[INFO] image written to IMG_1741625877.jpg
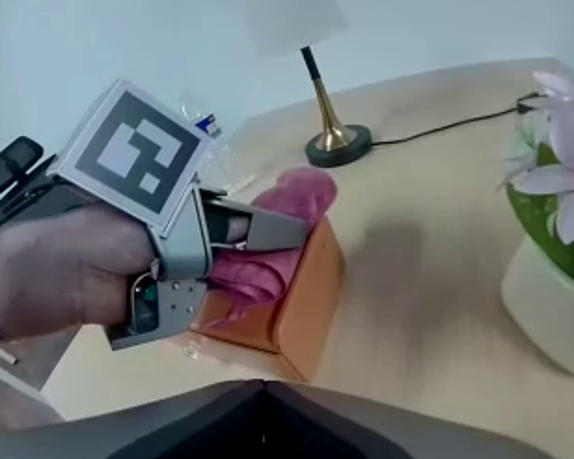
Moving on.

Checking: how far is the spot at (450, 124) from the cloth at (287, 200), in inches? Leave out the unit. 16.4
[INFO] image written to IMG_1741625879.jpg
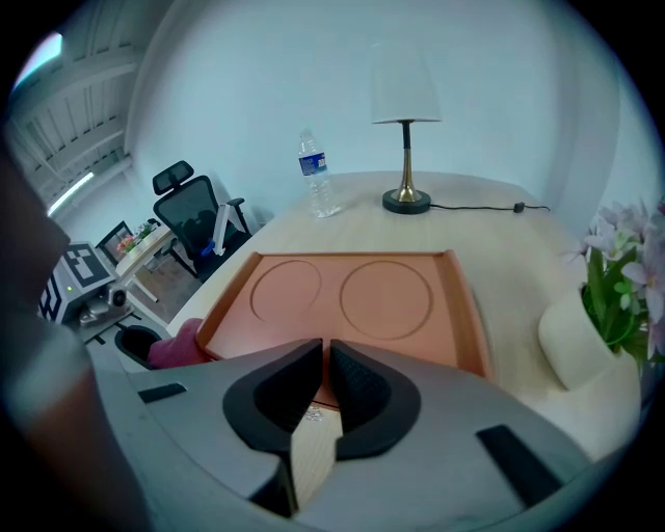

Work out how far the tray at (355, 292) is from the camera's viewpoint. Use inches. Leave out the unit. 5.6
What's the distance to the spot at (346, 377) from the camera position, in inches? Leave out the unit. 3.2
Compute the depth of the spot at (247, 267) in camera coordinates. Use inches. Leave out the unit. 7.1
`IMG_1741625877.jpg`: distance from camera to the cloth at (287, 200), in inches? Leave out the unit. 9.9
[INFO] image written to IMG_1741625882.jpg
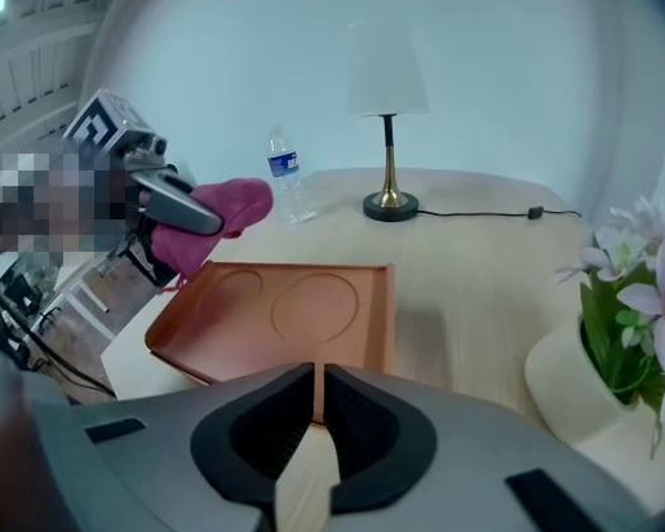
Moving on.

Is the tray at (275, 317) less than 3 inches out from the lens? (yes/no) No
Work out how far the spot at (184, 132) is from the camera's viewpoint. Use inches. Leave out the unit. 37.3
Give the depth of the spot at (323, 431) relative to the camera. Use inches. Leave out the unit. 5.9
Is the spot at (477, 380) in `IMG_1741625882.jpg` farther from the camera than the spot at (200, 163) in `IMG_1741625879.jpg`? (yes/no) No
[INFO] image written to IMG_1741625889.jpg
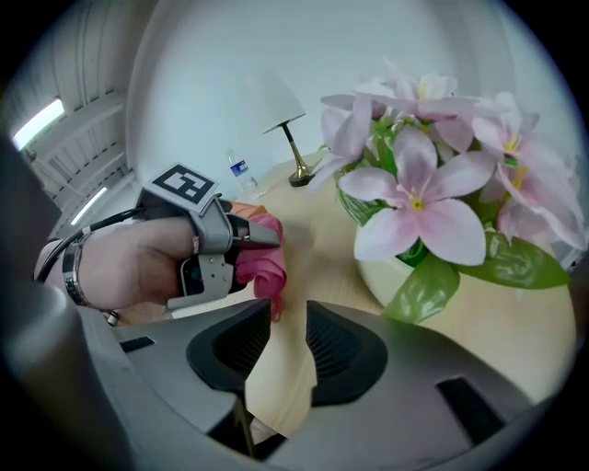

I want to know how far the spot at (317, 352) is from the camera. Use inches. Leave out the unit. 3.2
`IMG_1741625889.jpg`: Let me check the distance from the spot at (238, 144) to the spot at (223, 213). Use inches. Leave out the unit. 43.9
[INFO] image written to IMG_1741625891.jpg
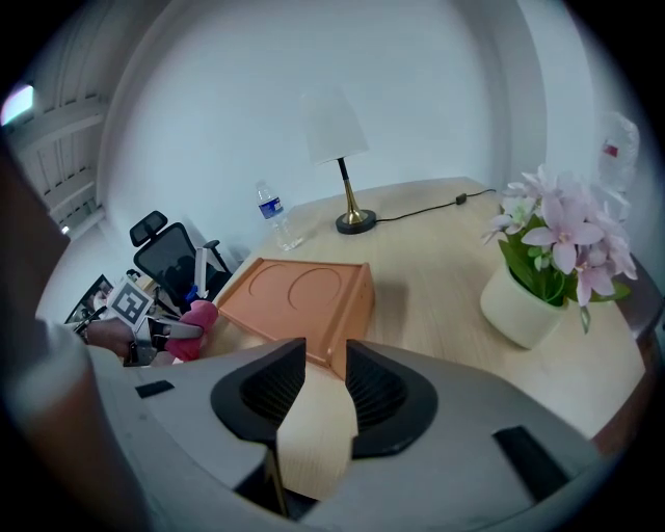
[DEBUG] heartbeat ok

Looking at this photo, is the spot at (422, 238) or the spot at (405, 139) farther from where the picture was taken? spot at (405, 139)
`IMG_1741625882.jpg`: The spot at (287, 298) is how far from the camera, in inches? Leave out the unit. 7.4
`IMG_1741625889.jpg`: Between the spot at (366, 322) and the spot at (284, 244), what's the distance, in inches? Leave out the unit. 9.1
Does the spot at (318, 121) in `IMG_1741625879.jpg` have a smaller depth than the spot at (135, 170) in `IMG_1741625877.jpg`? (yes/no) No
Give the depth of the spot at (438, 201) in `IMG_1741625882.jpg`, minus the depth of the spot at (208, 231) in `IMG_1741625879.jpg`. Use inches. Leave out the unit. -25.8
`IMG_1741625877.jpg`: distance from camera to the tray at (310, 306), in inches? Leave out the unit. 9.7
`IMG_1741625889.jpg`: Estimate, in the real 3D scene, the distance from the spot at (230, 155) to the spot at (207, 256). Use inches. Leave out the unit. 19.3
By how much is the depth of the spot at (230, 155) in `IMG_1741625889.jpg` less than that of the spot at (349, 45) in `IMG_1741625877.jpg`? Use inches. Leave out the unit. 11.2
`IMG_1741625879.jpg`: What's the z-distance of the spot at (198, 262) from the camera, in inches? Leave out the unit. 41.5
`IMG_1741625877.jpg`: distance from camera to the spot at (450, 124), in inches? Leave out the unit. 18.7
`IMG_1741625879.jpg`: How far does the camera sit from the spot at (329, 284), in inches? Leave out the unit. 5.9
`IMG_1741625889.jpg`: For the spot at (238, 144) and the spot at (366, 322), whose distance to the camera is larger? spot at (238, 144)
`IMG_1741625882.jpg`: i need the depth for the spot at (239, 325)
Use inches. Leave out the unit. 6.8
